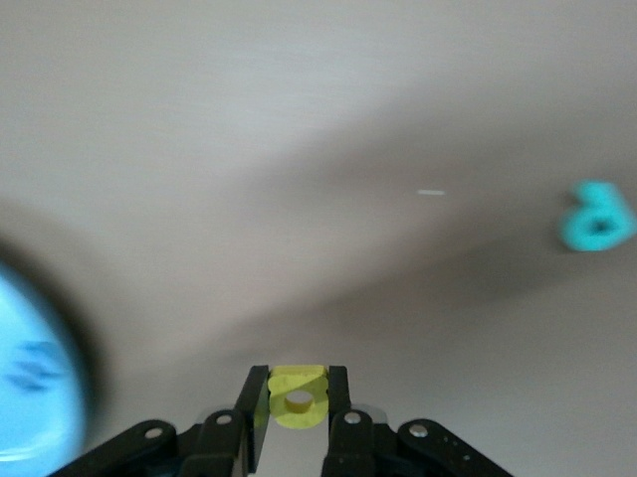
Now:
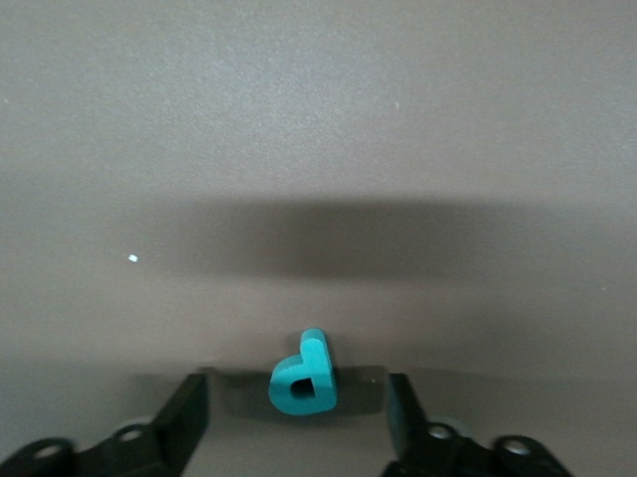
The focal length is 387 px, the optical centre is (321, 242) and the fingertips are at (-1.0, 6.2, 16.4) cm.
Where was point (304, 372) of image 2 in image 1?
[600, 214]
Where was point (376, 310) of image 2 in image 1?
out of view
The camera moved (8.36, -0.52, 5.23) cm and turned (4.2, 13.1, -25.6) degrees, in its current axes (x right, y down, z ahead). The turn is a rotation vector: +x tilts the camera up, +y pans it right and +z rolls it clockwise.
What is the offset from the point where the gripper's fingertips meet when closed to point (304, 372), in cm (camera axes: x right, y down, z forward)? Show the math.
Same point in image 1: (600, 214)
Lens distortion: small
With the camera's turn undone = (600, 214) rotated by (-4.2, -13.1, 25.6) degrees = (468, 335)
Shift in x = 468 − 304 = 164 px
Pixels from centre = 468 − 321 = 147 px
Depth = (focal length × move right − pixels from centre × move ahead) / shift = (387 × 8.36 − 147 × 5.23) / 164 = (3235.32 − 768.81) / 164 = 2466.51 / 164 = 15.0 cm
Right of the camera = (x − centre x) × depth / focal length = (304 − 321) × 15.0 / 387 = -0.7 cm
Down from the camera = (y − centre y) × depth / focal length = (372 − 242) × 15.0 / 387 = 5.0 cm
From the fingertips = (right, down, depth) − fingertips = (-0.7, 5.0, 15.0) − (-1.0, 6.2, 16.4) = (0.3, -1.2, -1.4) cm
Would the fingertips close on that exact spot? maybe
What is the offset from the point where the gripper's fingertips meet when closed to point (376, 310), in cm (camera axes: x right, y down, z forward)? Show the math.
Same point in image 1: out of view, so can't triangulate
Estimated depth ≈ 14.9 cm
Right of the camera = (x − centre x) × depth / focal length = (376 − 321) × 14.9 / 387 = 2.1 cm
Down from the camera = (y − centre y) × depth / focal length = (310 − 242) × 14.9 / 387 = 2.6 cm
From the fingertips = (right, down, depth) − fingertips = (2.1, 2.6, 14.9) − (-1.0, 6.2, 16.4) = (3.1, -3.6, -1.5) cm
Would the fingertips close on that exact spot? no
